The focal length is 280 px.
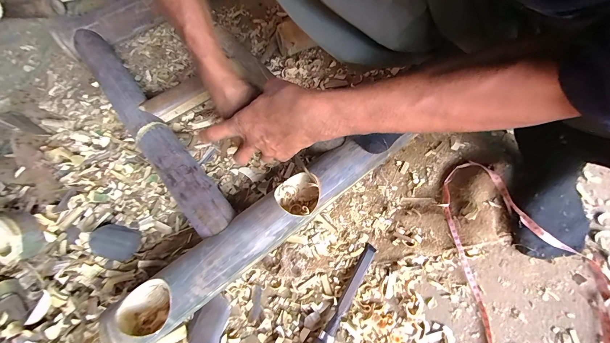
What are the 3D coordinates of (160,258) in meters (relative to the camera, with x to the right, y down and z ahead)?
(-0.214, 0.129, 0.415)

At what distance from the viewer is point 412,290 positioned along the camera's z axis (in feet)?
1.31

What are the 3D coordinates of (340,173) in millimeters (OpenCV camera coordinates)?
(53, 2, 420)

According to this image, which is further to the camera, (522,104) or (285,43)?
(285,43)

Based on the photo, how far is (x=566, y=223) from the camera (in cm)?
40.4

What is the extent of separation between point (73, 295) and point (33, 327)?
0.174ft

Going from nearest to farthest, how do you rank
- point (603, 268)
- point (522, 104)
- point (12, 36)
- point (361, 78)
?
point (522, 104) → point (603, 268) → point (361, 78) → point (12, 36)

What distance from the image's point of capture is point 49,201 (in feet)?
1.50

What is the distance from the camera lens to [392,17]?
10.50 inches

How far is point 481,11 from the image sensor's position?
0.27 metres

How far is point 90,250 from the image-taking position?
425mm

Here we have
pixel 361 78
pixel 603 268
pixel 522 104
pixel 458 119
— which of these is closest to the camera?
pixel 522 104

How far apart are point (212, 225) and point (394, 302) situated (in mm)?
277

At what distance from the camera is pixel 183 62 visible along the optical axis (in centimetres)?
63.5

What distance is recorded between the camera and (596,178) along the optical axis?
46.0cm

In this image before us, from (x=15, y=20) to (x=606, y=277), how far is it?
4.250ft

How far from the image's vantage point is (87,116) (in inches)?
22.19

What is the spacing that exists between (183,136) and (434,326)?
51.6 centimetres

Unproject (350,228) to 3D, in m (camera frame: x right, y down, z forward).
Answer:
(0.072, 0.090, 0.444)

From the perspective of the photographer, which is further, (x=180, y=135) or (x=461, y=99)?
(x=180, y=135)

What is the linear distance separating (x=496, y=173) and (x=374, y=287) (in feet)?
0.87

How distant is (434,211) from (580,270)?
0.21 metres

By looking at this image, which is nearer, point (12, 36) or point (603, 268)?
point (603, 268)
